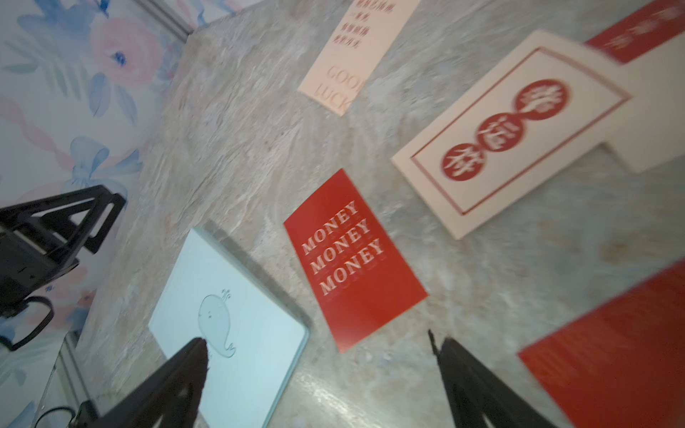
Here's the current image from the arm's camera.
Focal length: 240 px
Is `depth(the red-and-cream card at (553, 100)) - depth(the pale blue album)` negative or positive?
Negative.
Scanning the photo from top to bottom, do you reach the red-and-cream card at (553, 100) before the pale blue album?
Yes.
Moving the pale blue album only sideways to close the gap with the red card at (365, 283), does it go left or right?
Right.
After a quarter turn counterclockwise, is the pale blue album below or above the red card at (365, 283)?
Below.
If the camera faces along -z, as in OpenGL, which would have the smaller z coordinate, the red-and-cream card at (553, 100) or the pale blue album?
The pale blue album.
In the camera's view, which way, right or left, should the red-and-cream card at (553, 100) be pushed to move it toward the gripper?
Left.
